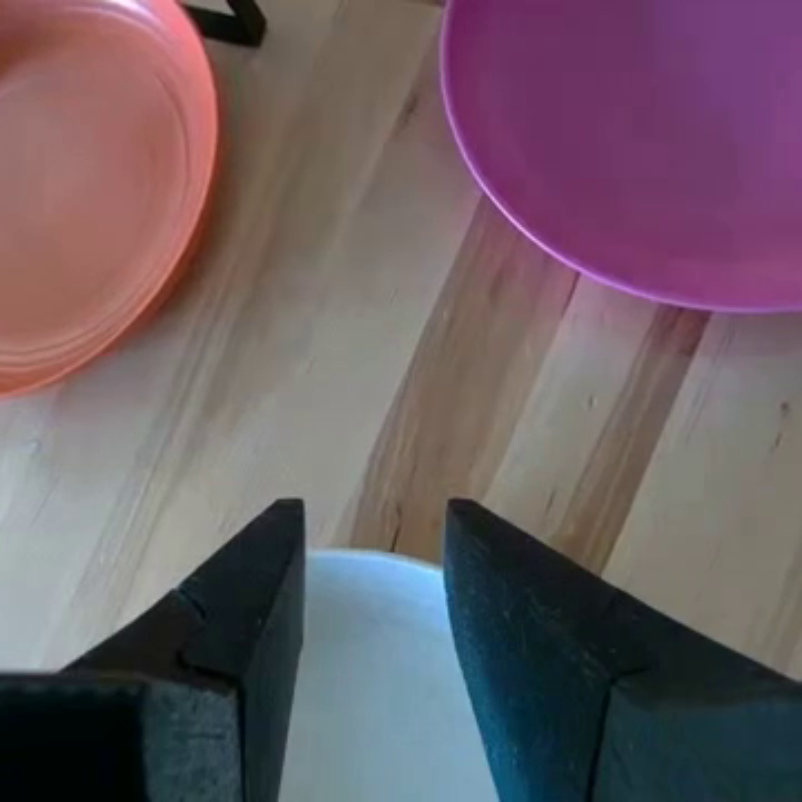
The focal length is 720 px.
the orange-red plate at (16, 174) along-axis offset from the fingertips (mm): 247
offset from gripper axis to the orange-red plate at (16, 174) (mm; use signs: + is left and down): [+148, -43]
